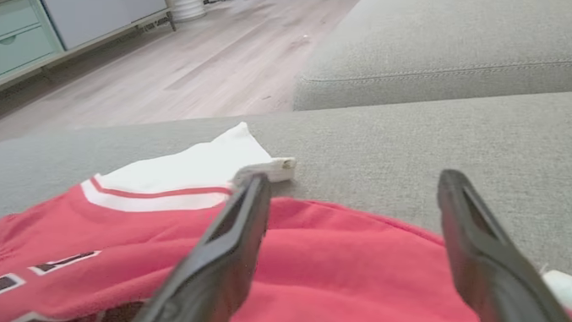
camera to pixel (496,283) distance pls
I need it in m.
0.069 m
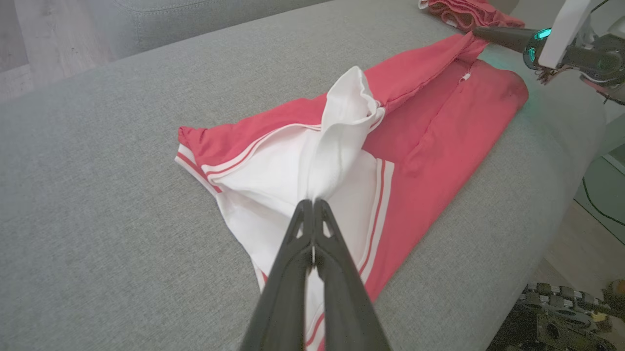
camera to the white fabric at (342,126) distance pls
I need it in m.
0.126 m
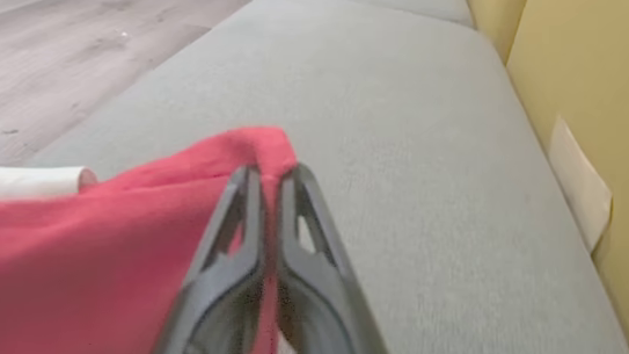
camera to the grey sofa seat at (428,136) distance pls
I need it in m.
0.671 m
